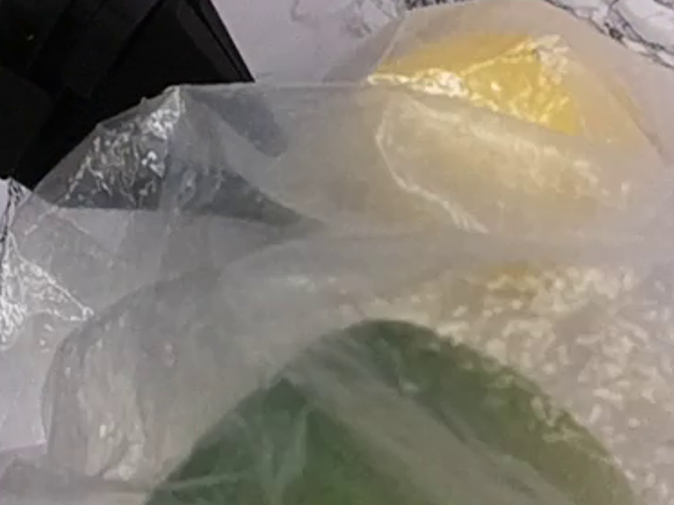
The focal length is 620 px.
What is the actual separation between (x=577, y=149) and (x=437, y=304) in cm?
6.0

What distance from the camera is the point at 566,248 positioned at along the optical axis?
5.93 inches

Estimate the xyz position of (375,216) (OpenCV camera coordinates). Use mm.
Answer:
(11, -10, 175)

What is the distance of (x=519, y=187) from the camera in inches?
6.46

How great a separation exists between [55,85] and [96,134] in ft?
0.095

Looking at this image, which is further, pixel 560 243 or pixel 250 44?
pixel 250 44

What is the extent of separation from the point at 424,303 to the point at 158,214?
0.077 meters

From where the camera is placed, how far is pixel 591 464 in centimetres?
11.9

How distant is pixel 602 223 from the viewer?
5.95 inches

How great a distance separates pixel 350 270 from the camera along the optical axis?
0.168 meters

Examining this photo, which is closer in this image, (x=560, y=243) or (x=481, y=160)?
(x=560, y=243)

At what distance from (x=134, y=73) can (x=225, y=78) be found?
2.4 cm

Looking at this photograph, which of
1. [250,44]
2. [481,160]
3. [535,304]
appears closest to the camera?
[535,304]

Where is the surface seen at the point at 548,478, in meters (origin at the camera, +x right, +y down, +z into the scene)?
(0.044, 0.047, 0.119)

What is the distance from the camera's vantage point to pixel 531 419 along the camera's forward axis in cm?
12.8

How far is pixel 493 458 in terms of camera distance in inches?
4.87

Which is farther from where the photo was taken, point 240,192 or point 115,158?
point 240,192

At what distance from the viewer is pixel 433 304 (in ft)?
0.505

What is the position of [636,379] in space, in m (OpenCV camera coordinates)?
(0.068, 0.028, 0.128)

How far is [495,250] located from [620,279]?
33 mm

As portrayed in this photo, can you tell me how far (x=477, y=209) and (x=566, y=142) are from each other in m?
0.033

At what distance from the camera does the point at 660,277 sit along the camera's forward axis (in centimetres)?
13.9

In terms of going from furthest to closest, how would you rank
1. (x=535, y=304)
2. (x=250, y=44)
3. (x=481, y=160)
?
(x=250, y=44)
(x=481, y=160)
(x=535, y=304)
